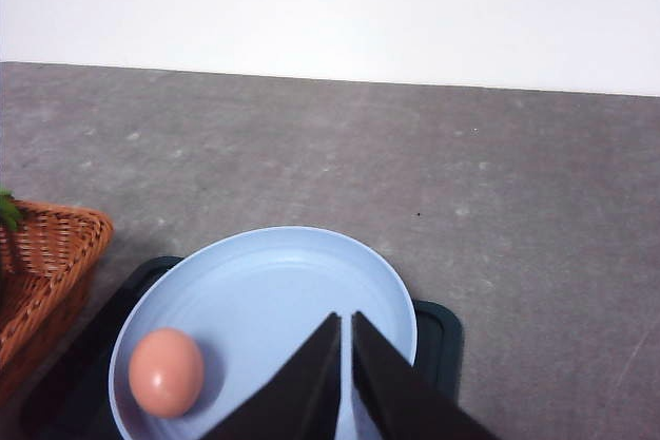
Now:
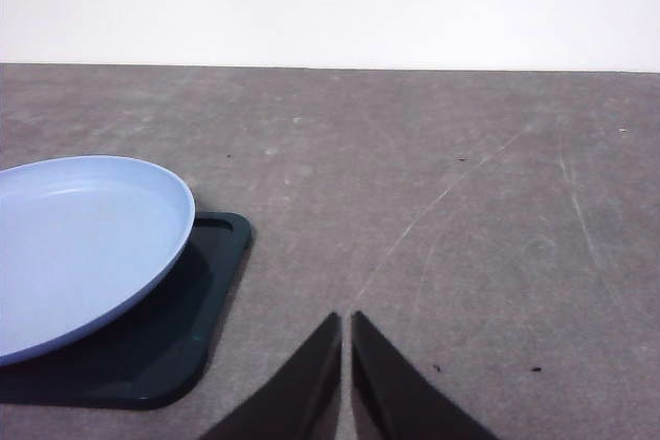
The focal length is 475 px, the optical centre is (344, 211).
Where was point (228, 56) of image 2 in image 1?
[400, 73]
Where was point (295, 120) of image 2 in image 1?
[482, 167]
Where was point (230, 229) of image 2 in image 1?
[440, 327]
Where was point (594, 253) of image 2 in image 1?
out of view
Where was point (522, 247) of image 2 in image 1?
out of view
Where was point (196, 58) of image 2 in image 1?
[368, 74]
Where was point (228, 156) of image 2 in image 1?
[418, 215]
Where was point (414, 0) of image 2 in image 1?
[625, 19]
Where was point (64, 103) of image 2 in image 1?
[252, 130]
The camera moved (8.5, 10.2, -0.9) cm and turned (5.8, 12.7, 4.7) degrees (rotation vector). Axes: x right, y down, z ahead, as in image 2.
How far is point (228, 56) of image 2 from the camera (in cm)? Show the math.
In image 1: (400, 73)
Lens distortion: small
Corrected for the turn = (400, 73) rotated by (-5.8, -12.7, -4.7) degrees = (285, 124)
Parallax in y = 124 - 56 = 68 px
Pixels from centre = 124 - 211 = -87 px
Depth = (focal length × move down - pixels from centre × move ahead) / parallax = (475 × 10.2 - (-87) × (-0.9)) / 68 = (4845 - 78.3) / 68 = 4766.7 / 68 = 70.1 cm
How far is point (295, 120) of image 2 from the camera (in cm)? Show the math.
In image 1: (482, 167)
Lens distortion: small
Corrected for the turn = (482, 167) rotated by (-5.8, -12.7, -4.7) degrees = (371, 210)
Parallax in y = 210 - 120 = 90 px
Pixels from centre = 210 - 211 = -1 px
Depth = (focal length × move down - pixels from centre × move ahead) / parallax = (475 × 10.2 - (-1) × (-0.9)) / 90 = (4845 - 0.9) / 90 = 4844.1 / 90 = 53.8 cm
